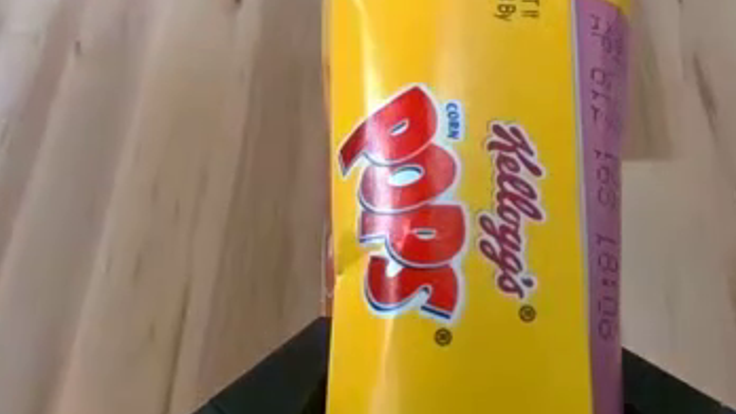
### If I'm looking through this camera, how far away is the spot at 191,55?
36 centimetres

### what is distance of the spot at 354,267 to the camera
7 centimetres

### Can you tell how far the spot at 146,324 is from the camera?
29 centimetres

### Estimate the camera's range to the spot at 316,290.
29 centimetres

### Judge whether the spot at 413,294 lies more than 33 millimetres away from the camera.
yep

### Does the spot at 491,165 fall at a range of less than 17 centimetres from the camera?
yep

